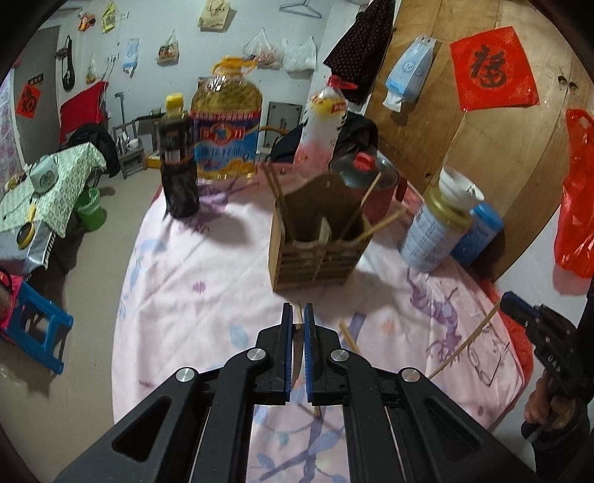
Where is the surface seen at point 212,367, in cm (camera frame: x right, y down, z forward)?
(-12.3, 16.5, 28.3)

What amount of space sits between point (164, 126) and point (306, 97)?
2.306m

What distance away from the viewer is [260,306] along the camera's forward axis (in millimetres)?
367

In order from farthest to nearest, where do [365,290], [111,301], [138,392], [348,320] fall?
[111,301], [365,290], [348,320], [138,392]

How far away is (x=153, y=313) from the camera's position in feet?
1.006

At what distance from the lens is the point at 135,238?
1257 mm

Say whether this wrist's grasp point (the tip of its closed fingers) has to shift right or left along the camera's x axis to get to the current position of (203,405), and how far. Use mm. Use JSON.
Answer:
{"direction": "left", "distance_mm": 30}

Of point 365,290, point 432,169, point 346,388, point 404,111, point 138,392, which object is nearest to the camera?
point 346,388

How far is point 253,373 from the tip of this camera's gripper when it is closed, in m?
0.064

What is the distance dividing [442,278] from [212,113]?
2.147 feet

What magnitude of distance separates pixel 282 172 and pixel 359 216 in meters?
0.374

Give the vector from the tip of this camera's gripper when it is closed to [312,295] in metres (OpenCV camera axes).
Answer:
(0.025, 0.042, 0.270)

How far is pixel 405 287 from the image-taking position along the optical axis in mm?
460

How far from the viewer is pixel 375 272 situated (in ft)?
1.531

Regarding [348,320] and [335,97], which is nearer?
[348,320]

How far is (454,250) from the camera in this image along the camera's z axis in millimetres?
542

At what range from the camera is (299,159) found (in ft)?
1.879

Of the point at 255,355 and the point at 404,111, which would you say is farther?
the point at 404,111

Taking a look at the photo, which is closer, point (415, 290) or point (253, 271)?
point (253, 271)

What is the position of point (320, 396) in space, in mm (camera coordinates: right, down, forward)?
(7, 47, 64)

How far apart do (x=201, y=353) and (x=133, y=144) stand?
86.39 inches

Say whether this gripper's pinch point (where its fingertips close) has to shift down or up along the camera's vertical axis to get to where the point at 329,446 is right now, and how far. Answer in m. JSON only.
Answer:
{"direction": "down", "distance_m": 0.238}

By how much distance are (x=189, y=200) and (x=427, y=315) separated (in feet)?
1.856

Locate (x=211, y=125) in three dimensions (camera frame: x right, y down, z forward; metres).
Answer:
(-0.183, -0.266, 0.402)

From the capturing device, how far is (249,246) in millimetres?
448

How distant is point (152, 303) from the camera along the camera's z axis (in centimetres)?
31.6

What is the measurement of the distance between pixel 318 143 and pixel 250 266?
13.53 inches
